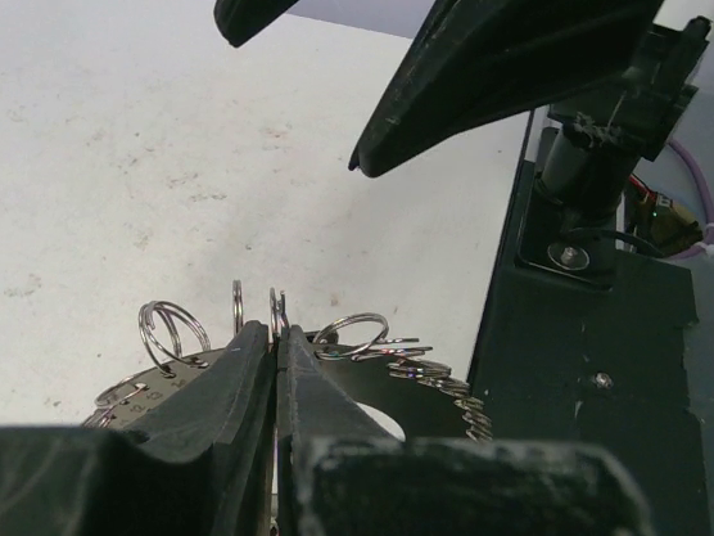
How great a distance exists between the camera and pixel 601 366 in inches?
14.87

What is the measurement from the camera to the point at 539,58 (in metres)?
0.150

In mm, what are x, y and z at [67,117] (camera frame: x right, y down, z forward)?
(-282, -146, 511)

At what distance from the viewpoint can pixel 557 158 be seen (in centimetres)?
45.4

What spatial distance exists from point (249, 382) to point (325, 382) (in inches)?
0.54

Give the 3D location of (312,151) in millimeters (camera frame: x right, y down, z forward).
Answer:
(-42, -108, 512)

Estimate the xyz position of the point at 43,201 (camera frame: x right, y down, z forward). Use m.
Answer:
(-0.257, -0.055, 0.429)

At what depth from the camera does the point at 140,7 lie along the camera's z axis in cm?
69.3

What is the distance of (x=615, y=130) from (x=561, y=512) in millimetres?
405

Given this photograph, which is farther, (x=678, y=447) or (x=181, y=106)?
(x=181, y=106)

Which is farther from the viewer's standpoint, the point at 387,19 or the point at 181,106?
the point at 387,19

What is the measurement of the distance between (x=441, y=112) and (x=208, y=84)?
1.610ft

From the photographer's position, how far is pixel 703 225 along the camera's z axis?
1.629ft

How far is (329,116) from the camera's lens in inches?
21.81

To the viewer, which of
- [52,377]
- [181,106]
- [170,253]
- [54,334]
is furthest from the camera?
[181,106]

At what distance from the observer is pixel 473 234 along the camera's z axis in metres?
0.456

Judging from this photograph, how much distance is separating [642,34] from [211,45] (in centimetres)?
57.7

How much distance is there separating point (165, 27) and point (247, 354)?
0.666 meters

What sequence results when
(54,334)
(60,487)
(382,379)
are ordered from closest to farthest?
(60,487), (382,379), (54,334)

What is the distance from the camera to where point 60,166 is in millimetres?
460

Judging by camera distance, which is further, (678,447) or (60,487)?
(678,447)

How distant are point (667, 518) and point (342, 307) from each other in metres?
0.218

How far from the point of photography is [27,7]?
26.35 inches
